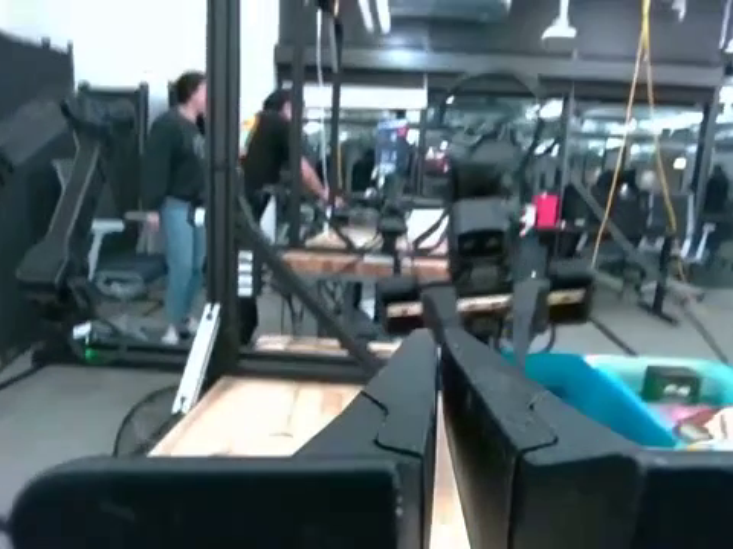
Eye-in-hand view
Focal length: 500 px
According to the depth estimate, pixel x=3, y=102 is 2.8 m from the camera.
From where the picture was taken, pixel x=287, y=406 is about 0.6 m away.
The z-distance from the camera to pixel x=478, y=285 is 0.4 m.
